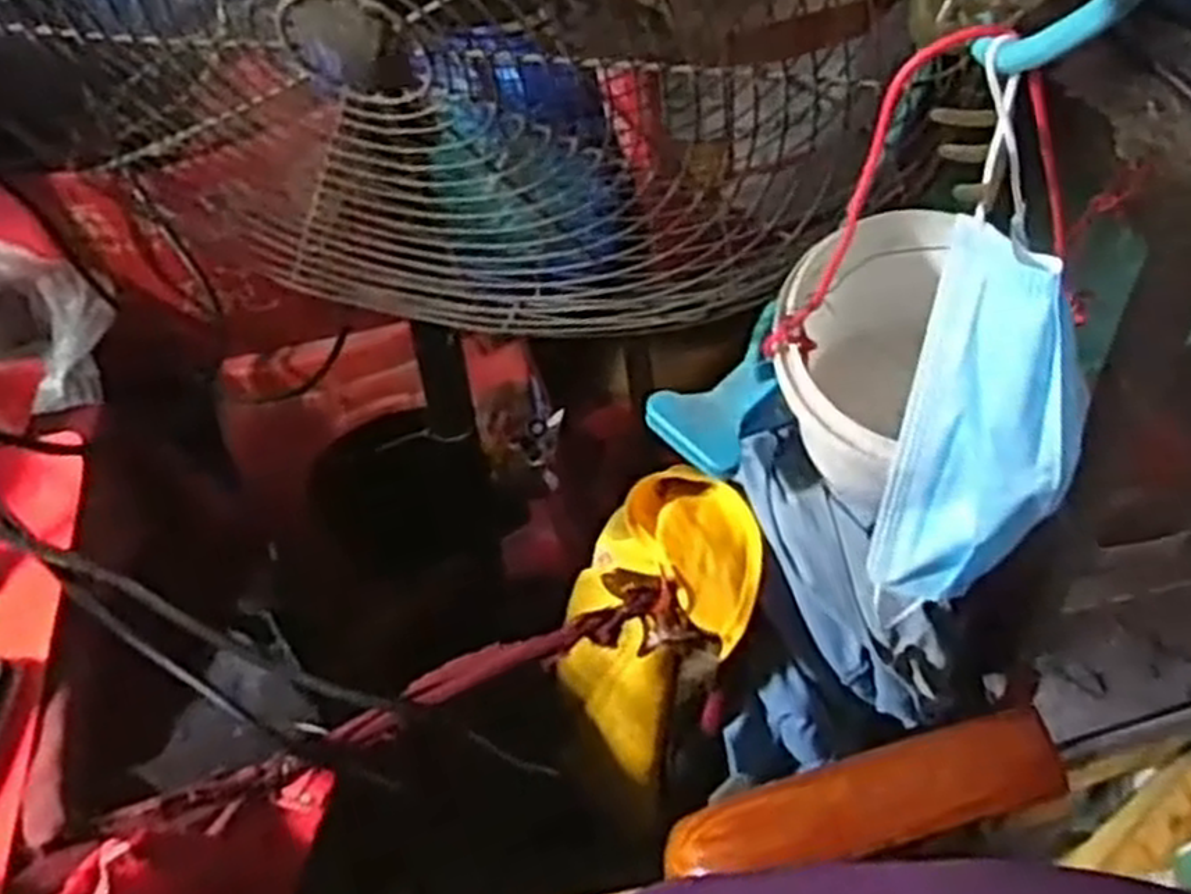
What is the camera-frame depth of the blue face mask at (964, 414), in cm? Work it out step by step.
Edges: (1009, 234), (909, 611)
Actual span across the line of sight ≈ 13.5 cm
Span in pixels = √((1009 - 909)² + (611 - 234)²) = 390 px
Focal length ≈ 1070 px
Depth = focal length · actual span / span in pixels = 1070 · 13.5 / 390 = 37.0 cm
